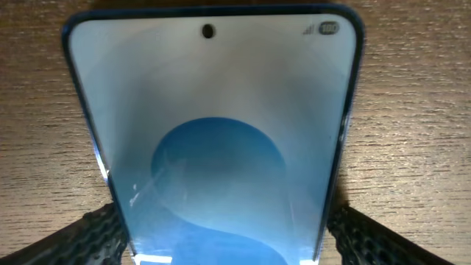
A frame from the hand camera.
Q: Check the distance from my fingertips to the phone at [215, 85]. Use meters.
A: 0.055
